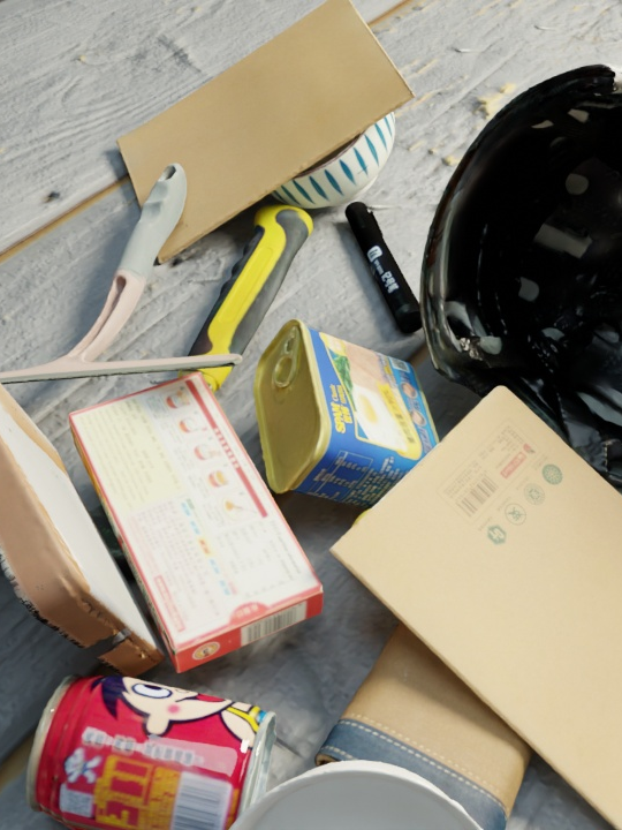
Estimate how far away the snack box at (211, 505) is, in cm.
54.0
